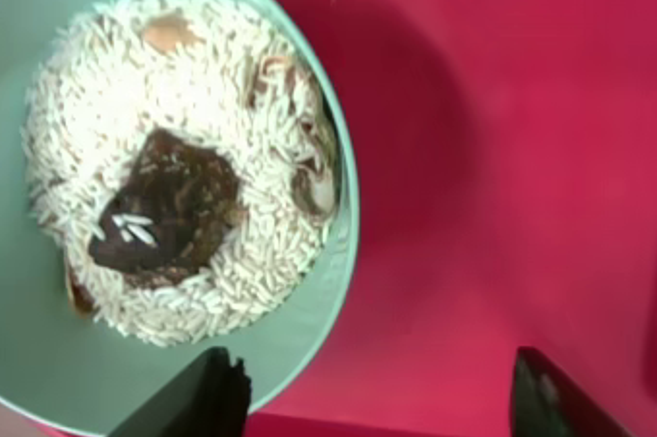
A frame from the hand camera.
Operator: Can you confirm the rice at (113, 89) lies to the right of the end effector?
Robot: No
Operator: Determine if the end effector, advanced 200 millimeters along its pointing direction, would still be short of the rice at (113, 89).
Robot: No
